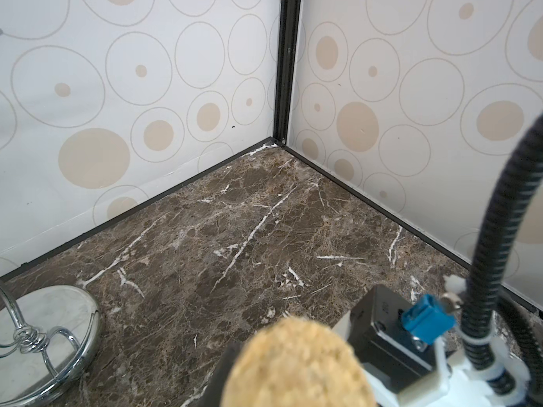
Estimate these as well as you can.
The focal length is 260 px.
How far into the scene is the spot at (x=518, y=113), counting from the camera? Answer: 37 centimetres
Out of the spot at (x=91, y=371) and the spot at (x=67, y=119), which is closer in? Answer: The spot at (x=91, y=371)
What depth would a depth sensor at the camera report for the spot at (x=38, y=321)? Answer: 35 centimetres
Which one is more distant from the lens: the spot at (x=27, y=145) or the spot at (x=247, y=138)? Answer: The spot at (x=247, y=138)
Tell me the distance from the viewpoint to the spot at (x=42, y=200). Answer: 43 centimetres
